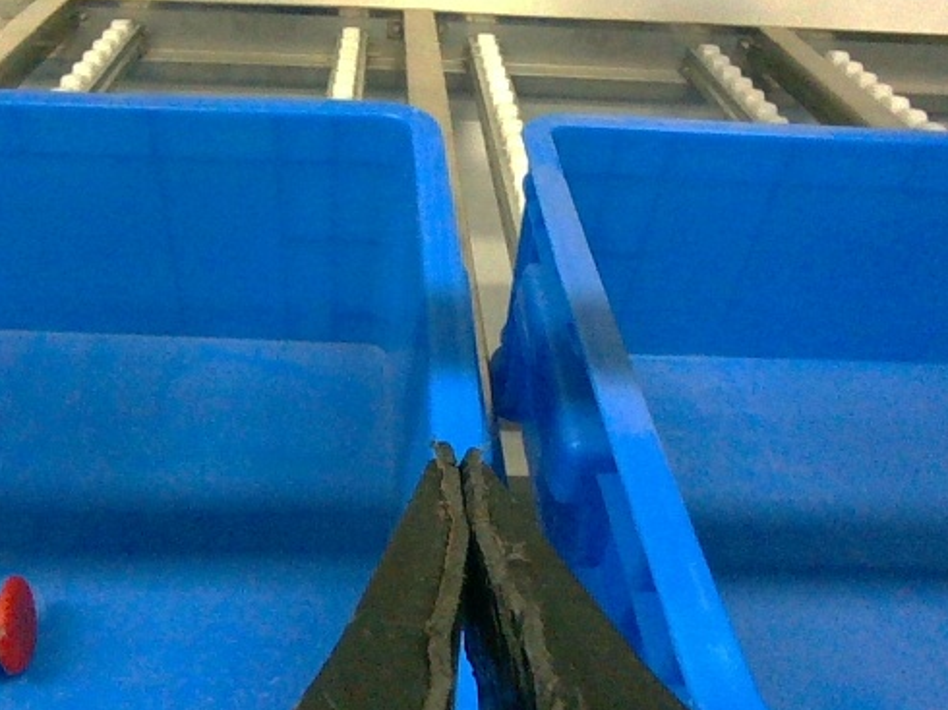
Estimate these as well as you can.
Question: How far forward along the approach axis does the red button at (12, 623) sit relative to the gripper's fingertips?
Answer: 132 mm.

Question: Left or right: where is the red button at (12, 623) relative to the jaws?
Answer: Left.

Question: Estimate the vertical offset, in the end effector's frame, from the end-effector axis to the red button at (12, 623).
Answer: Down 200 mm.

